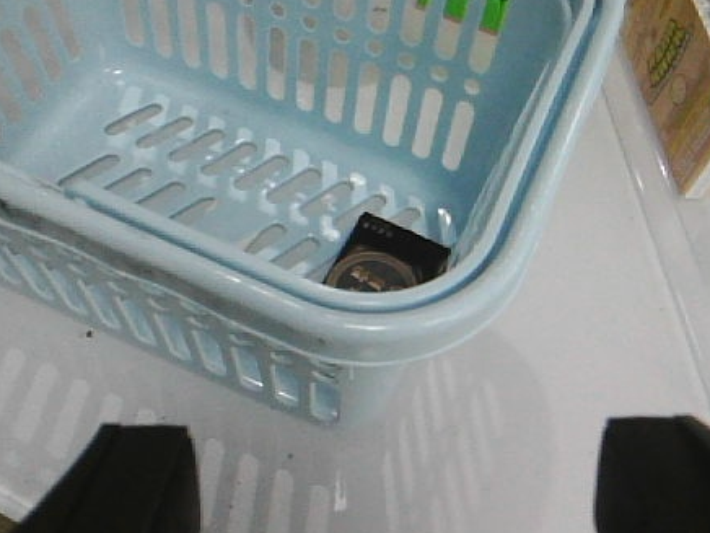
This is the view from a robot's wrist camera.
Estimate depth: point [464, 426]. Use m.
0.418
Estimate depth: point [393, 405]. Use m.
0.421
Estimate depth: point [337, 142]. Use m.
0.488
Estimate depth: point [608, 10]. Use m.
0.316
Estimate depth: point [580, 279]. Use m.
0.470
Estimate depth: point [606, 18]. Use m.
0.314
